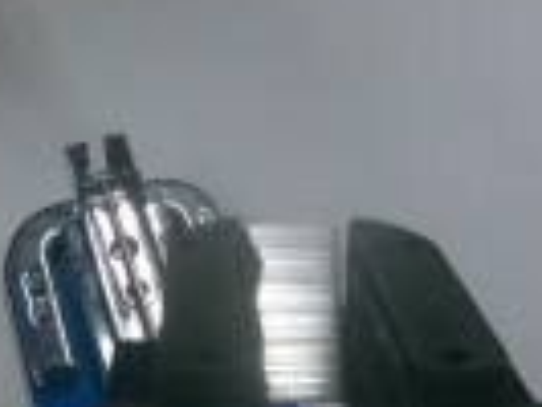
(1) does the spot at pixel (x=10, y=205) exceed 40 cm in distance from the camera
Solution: no
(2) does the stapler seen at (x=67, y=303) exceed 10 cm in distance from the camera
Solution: yes
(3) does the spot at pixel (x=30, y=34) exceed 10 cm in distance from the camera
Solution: yes
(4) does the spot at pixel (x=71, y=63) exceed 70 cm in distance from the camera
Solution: no
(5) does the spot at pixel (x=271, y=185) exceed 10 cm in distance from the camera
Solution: yes
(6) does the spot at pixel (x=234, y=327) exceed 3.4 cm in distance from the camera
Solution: yes
